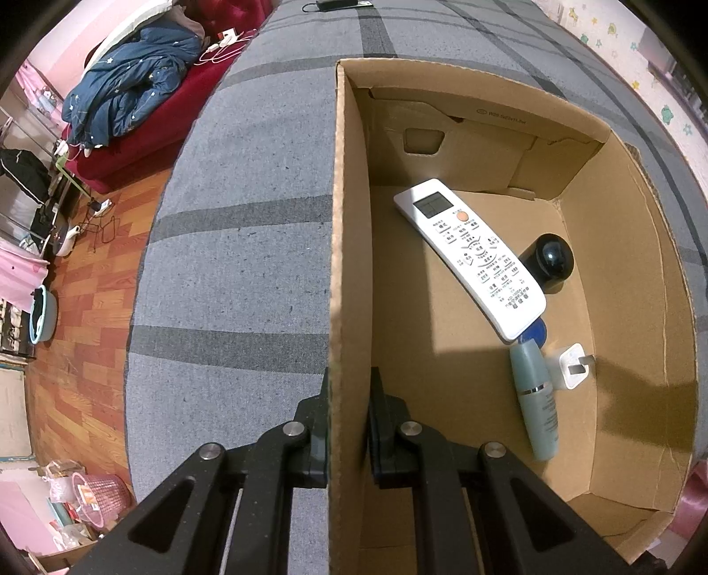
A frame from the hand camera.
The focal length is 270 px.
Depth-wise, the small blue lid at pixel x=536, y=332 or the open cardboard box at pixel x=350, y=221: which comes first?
open cardboard box

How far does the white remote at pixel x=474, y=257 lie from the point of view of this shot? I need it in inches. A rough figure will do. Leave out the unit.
7

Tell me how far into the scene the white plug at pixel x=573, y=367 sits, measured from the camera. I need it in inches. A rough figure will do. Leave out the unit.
5

